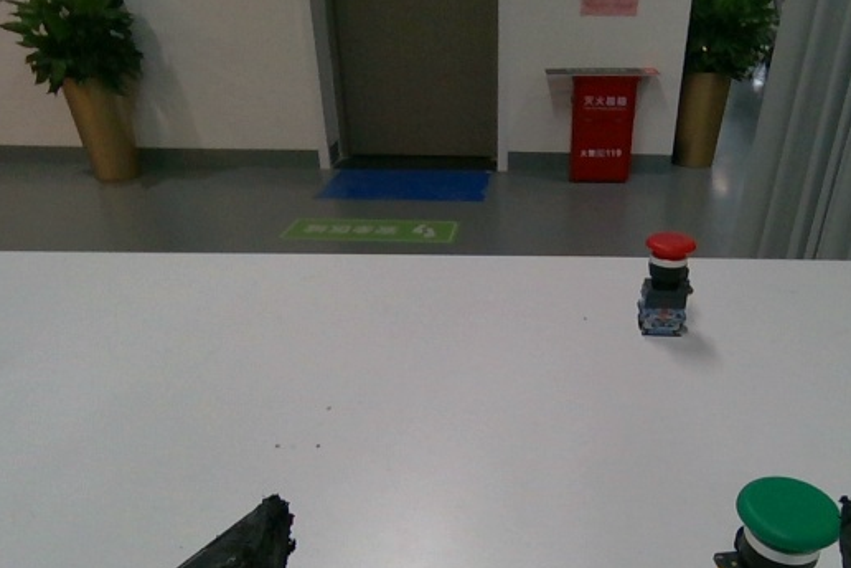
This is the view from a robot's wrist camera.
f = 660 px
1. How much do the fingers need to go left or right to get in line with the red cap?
116 millimeters to the right
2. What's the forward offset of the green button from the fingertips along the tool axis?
104 millimeters
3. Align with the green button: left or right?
right
